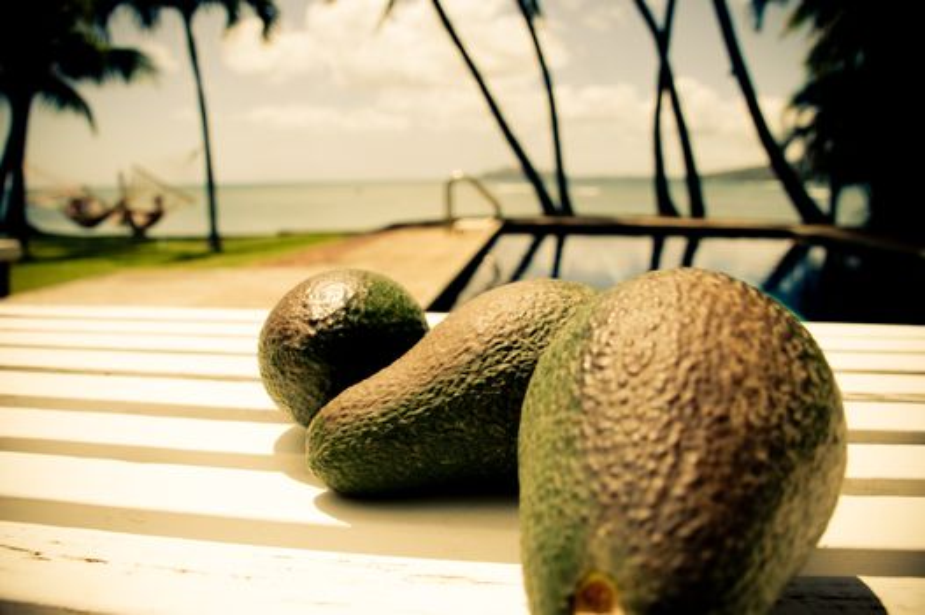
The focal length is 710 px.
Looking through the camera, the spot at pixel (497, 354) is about 238 millimeters away.
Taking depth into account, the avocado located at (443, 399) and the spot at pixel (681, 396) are 77 millimeters apart.
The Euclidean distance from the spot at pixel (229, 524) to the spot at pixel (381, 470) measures 54 millimeters.
